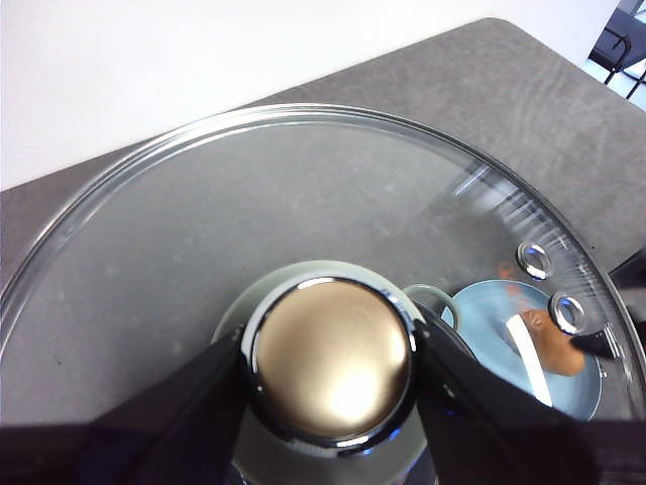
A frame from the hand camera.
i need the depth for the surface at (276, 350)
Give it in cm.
I'd estimate 10.7 cm.
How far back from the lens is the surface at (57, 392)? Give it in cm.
It's 48.1 cm away.
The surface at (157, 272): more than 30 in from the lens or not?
No
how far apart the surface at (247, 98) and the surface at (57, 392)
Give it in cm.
Approximately 54.1 cm.
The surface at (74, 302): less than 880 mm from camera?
Yes
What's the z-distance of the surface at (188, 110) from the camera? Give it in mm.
Close to 746 mm.
